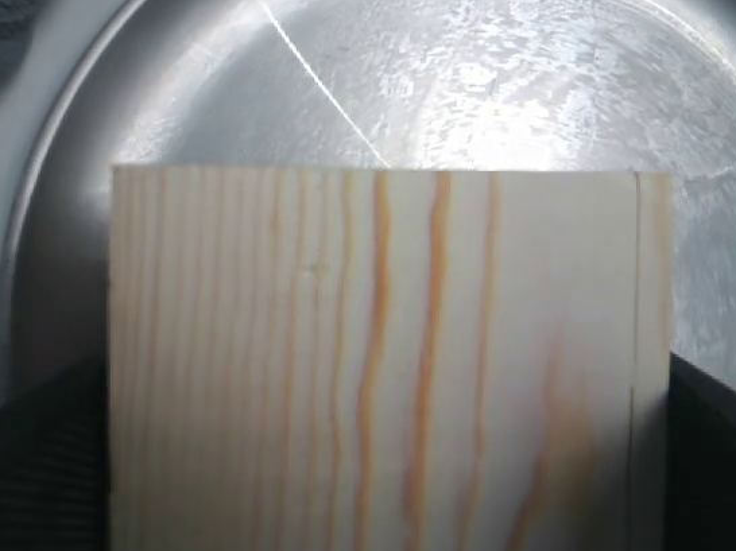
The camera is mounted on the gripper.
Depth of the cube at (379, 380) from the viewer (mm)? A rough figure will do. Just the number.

88

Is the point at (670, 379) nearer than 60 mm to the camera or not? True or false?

False

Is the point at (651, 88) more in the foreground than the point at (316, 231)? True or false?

False

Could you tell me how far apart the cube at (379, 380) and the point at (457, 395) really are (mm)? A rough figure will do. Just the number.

10

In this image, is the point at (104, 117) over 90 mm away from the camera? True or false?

True

